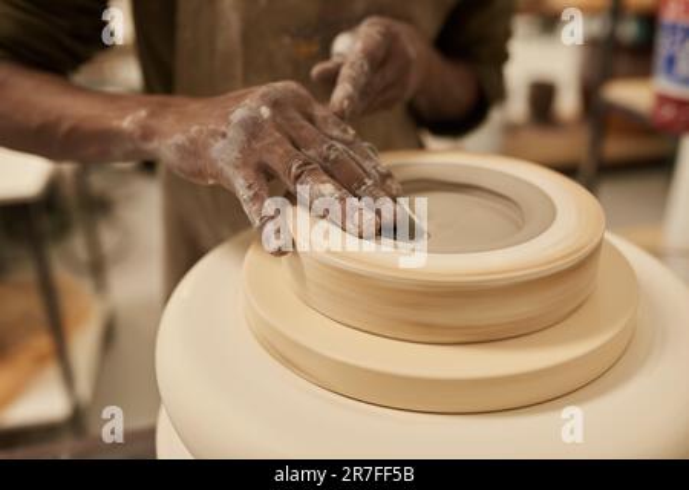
The z-distance from the camera to the clay plate form at [443, 362] is 28.8in.
A ruler laid along the stacked clay form at [464, 296] would read about 10.7in.
The span of the clay plate form at [443, 362] along its longest direction is 10.0in.
